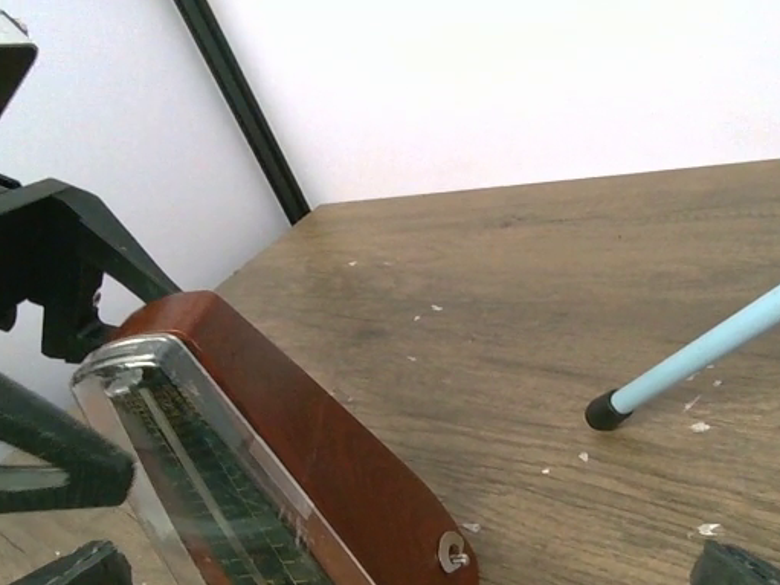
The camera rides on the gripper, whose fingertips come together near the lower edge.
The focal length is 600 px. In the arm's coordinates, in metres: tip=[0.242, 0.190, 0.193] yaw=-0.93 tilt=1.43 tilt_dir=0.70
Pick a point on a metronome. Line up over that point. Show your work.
Metronome: pixel (322, 570)
Spot straight below the gripper: below the image
Gap right in the image ≈ -0.061 m
Gap up in the image ≈ 0.072 m
Image right, in the arm's axes = (cos(yaw), sin(yaw)) = (cos(-0.93), sin(-0.93)) = (0.598, -0.802)
Image up, in the arm's axes = (-sin(yaw), cos(yaw)) = (0.802, 0.598)
Move = gap right * image right + gap up * image up = -0.061 * (0.598, -0.802) + 0.072 * (0.802, 0.598) = (0.021, 0.092) m
New position = tip + move = (0.242, 0.190) + (0.021, 0.092) = (0.263, 0.282) m
Distance to move = sqrt(0.021^2 + 0.092^2) = 0.094 m
Lined up before the move (within 0.02 m)? 0.094 >= 0.02, so no
